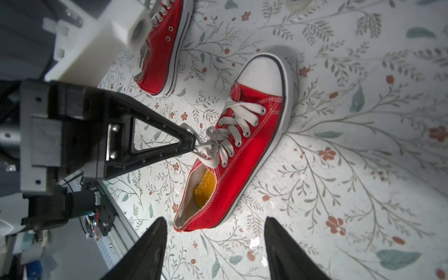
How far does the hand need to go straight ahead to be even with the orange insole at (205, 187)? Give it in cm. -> Estimated 10.9 cm.
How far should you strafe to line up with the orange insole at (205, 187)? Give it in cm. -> That's 1.8 cm to the left.
